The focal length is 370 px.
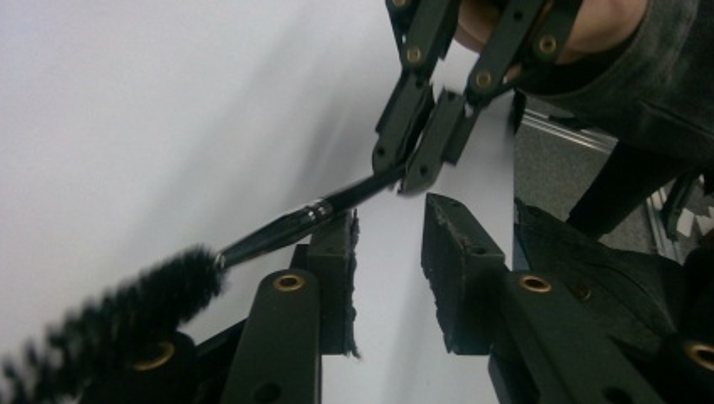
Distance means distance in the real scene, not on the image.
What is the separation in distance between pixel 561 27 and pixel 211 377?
0.141 m

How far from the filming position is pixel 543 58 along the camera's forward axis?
12.3 cm

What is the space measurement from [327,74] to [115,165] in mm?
170

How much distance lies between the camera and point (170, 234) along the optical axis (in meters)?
0.208

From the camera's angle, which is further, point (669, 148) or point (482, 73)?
point (669, 148)

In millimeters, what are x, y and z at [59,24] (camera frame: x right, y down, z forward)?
(-230, -137, 280)

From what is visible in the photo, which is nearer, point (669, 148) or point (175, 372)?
point (175, 372)

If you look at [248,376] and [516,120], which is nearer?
[248,376]

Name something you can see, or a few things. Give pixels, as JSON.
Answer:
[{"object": "brush shaft", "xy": [287, 228]}]

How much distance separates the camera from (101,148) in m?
0.229

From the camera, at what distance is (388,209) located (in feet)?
0.801

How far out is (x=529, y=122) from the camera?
1.195 meters

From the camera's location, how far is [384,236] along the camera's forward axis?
0.233m

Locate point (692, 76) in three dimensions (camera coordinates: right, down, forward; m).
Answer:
(0.214, -0.080, 0.232)

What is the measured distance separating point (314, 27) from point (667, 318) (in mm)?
379

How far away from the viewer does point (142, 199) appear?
8.51 inches

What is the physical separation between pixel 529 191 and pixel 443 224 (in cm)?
105.0

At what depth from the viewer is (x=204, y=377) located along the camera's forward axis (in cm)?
6.1
